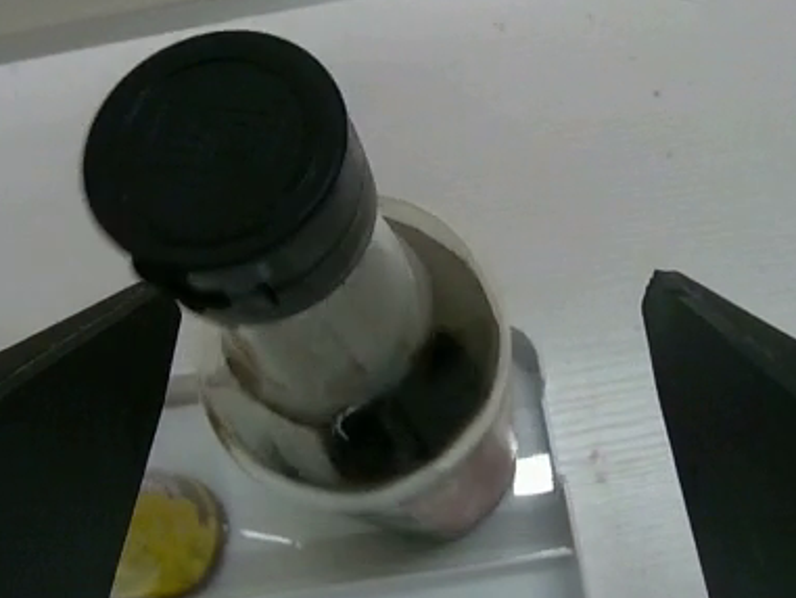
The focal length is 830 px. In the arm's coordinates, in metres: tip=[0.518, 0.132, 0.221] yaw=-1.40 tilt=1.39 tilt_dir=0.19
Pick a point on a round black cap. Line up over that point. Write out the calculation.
Round black cap: pixel (226, 166)
Spot straight below the gripper: (408, 295)
Error right in the picture: about -0.013 m
Error up in the picture: about -0.005 m (measured parallel to the ground, though from here the point appears above the landing spot)
Picture right, in the arm's axes = (cos(yaw), sin(yaw)) = (cos(-1.40), sin(-1.40)) = (0.170, -0.985)
Picture up, in the arm's axes = (-sin(yaw), cos(yaw)) = (0.985, 0.170)
Move = error right * picture right + error up * picture up = -0.013 * (0.170, -0.985) + (-0.005) * (0.985, 0.170) = (-0.007, 0.012) m
Goal = tip + move = (0.518, 0.132) + (-0.007, 0.012) = (0.511, 0.144) m
Length of the move = sqrt((-0.007)^2 + 0.012^2) = 0.014 m
Lined up before moving (within 0.02 m)? 0.014 < 0.02, so yes
